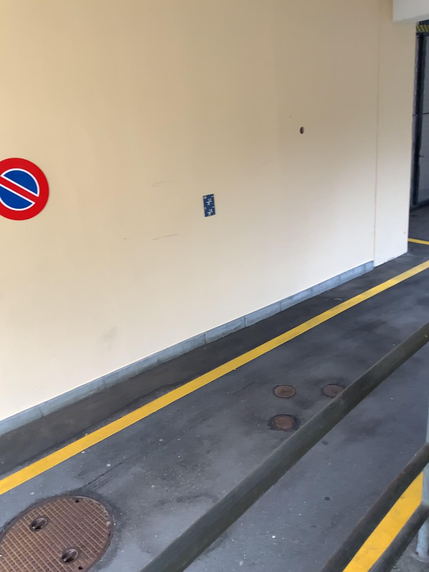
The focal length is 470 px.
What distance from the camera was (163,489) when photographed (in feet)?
10.9

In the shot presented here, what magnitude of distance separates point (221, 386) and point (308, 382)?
0.83 metres

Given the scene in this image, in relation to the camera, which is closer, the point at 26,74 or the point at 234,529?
the point at 234,529

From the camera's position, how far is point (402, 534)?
1575 mm

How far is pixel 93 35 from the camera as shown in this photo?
3941 millimetres

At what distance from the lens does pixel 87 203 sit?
4.23 meters

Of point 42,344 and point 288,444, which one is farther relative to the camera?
point 42,344

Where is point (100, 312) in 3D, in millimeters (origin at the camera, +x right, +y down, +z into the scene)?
(-1087, 318, 4547)

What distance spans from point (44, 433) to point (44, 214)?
1884 millimetres

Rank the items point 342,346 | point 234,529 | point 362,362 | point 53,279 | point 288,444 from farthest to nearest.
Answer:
point 342,346, point 362,362, point 53,279, point 234,529, point 288,444

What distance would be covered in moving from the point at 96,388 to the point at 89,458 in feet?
3.25

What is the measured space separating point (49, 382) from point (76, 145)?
7.05 ft

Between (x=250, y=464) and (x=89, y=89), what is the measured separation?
10.9ft

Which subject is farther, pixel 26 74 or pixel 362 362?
pixel 362 362

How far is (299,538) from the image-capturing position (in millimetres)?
2830

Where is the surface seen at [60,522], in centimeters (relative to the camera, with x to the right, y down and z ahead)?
(-102, 162, 316)

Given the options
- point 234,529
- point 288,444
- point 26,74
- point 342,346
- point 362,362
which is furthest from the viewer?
point 342,346

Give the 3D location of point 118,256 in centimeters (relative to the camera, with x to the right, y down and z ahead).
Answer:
(-91, -22, 455)

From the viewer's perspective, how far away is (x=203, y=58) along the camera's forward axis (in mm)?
4656

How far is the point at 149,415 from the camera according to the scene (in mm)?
4215

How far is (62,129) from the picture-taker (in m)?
3.95

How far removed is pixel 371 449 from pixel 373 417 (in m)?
0.40

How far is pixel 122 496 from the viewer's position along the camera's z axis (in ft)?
10.9
